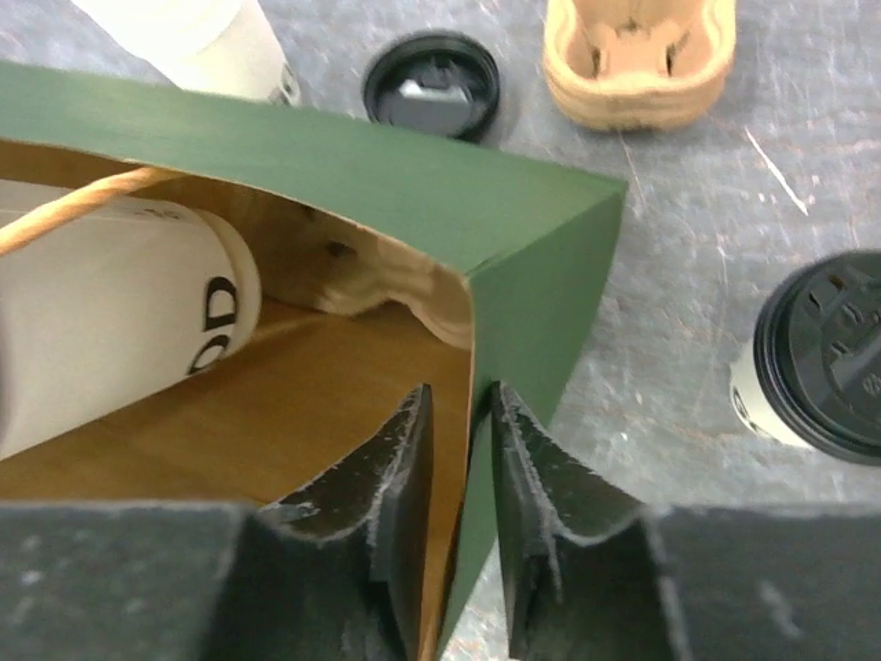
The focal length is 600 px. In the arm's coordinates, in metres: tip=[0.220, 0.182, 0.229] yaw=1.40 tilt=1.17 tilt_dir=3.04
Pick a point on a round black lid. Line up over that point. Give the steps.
Round black lid: pixel (877, 344)
Going straight down, the gripper lands at: (526, 458)
Gap right in the image ≈ 0.148 m
Gap up in the image ≈ 0.034 m
Image right, in the arm's axes = (cos(yaw), sin(yaw)) = (cos(1.40), sin(1.40)) = (0.170, 0.985)
Image up, in the arm's axes = (-sin(yaw), cos(yaw)) = (-0.985, 0.170)
Move = gap right · image right + gap up · image up = 0.148 · (0.170, 0.985) + 0.034 · (-0.985, 0.170) = (-0.008, 0.152) m
Target = tip + move = (0.220, 0.182) + (-0.008, 0.152) = (0.212, 0.334) m
Length of the move = √((-0.008)² + 0.152²) = 0.152 m
Lined up before moving (within 0.02 m)? 0.152 ≥ 0.02, so no
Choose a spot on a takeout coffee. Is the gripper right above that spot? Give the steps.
Takeout coffee: pixel (87, 320)
Going straight down, the gripper lands at: (526, 458)
Gap right in the image ≈ -0.096 m
Gap up in the image ≈ 0.021 m
Image right, in the arm's axes = (cos(yaw), sin(yaw)) = (cos(1.40), sin(1.40)) = (0.170, 0.985)
Image up, in the arm's axes = (-sin(yaw), cos(yaw)) = (-0.985, 0.170)
Move = gap right · image right + gap up · image up = -0.096 · (0.170, 0.985) + 0.021 · (-0.985, 0.170) = (-0.037, -0.091) m
Target = tip + move = (0.220, 0.182) + (-0.037, -0.091) = (0.183, 0.091) m
Length of the move = √((-0.037)² + (-0.091)²) = 0.098 m
Lined up (within 0.02 m)? 0.098 ≥ 0.02, so no
